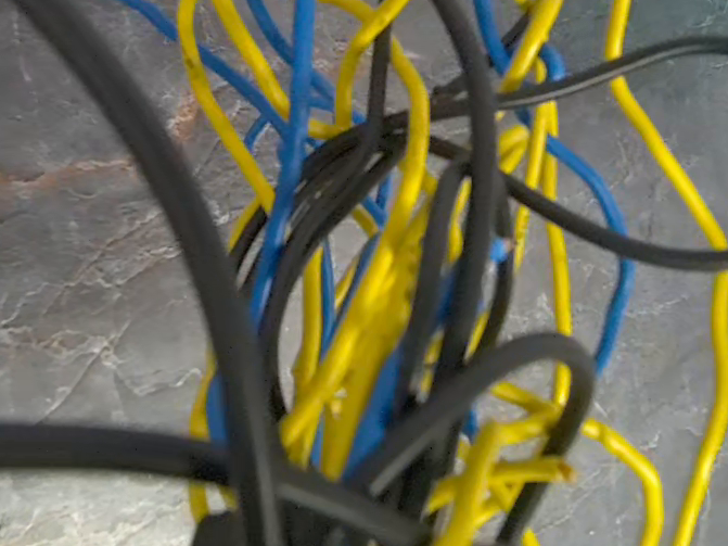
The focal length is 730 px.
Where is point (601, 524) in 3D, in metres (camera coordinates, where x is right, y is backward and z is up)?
(0.096, -0.350, -0.095)

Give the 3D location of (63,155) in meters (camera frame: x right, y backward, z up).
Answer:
(-0.082, -0.187, 0.030)

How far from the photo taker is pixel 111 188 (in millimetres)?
197

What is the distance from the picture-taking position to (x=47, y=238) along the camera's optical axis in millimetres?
187

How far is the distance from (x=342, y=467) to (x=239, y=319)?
0.090 feet

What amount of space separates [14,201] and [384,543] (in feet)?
0.46

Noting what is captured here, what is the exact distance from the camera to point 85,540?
0.659 ft

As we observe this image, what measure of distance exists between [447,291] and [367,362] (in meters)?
0.01

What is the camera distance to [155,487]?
213mm

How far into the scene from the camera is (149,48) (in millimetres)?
201

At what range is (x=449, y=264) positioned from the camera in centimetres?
10.3

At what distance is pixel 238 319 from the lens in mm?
79

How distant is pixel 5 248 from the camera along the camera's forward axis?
0.18 meters

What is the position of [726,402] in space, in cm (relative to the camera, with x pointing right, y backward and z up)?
(15.9, -37.4, -5.0)

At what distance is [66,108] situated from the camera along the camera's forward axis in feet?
0.61
